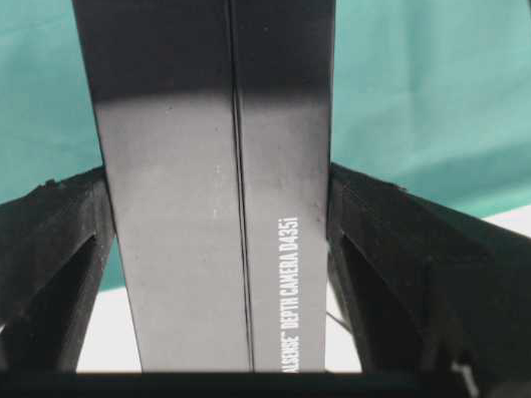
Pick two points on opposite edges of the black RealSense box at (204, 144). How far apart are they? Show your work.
Real span ≈ 5.1 cm
Edges: (99, 144), (329, 144)
Apparent span = 329 − 99 = 230 px
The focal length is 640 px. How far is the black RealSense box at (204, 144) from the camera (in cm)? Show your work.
Distance from the camera = focal length × real span / apparent span = 640 × 5.1 / 230 = 14.2 cm
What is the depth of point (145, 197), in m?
0.150
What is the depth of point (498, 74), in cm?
48.1
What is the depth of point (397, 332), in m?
0.125
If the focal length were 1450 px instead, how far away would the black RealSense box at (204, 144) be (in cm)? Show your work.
Distance from the camera = focal length × real span / apparent span = 1450 × 5.1 / 230 = 32.2 cm
